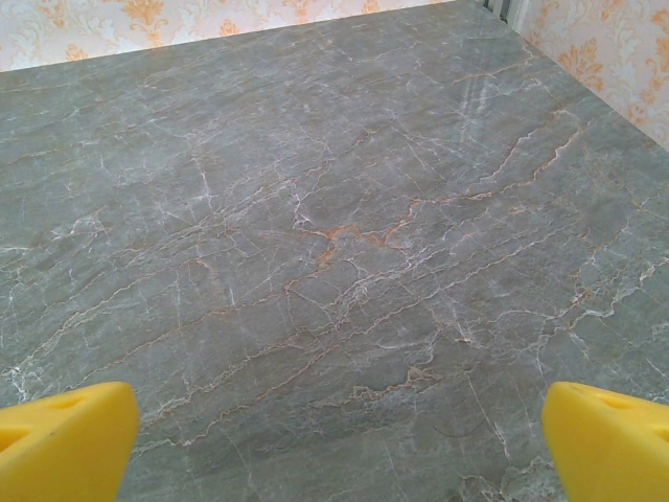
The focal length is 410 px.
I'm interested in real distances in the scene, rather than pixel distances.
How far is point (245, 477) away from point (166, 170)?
0.599 ft

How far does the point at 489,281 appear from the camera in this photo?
0.189 meters

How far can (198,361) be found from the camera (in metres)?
0.170

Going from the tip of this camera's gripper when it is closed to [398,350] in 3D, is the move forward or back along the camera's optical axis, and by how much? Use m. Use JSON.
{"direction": "forward", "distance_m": 0.076}

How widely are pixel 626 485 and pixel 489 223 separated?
15.5 centimetres

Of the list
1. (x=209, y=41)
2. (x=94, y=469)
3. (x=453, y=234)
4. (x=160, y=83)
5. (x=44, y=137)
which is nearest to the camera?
(x=94, y=469)

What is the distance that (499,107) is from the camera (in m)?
0.278

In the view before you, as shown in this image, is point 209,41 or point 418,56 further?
point 209,41

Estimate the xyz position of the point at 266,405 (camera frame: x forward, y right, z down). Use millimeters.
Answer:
(158, -28, 61)

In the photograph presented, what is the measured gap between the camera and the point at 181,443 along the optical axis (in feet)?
0.491

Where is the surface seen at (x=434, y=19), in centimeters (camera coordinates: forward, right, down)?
(37.4, 8.8, -21.0)

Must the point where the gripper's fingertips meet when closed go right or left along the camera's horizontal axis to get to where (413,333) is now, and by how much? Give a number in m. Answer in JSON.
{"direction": "right", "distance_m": 0.031}

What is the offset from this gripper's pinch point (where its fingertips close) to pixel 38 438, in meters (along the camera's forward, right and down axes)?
(-0.027, -0.049, -0.004)

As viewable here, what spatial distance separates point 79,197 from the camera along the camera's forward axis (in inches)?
9.40

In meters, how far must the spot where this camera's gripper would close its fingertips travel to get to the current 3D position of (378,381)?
0.072

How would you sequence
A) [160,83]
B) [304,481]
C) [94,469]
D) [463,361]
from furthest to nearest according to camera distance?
[160,83] > [463,361] > [304,481] > [94,469]

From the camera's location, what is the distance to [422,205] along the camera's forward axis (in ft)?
0.728

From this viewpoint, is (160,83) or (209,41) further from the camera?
(209,41)

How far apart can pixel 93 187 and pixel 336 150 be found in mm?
148

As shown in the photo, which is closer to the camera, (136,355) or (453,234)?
(136,355)

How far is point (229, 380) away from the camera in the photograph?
165 mm

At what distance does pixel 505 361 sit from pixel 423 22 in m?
0.325

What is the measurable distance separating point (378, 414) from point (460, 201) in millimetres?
123

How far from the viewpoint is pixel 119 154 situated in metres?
0.264

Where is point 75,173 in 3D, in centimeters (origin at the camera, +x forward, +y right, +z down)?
(25.4, -16.5, -4.7)

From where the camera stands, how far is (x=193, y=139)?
0.270 metres

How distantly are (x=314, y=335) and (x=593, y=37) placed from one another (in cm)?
34.7
